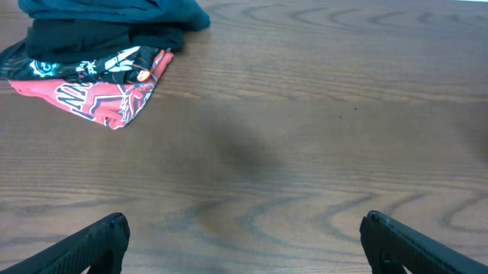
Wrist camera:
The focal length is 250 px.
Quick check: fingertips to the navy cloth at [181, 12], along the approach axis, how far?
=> 37.7cm
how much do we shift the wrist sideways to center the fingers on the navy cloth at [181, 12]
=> left 10.4cm
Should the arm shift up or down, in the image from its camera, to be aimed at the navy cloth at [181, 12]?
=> up
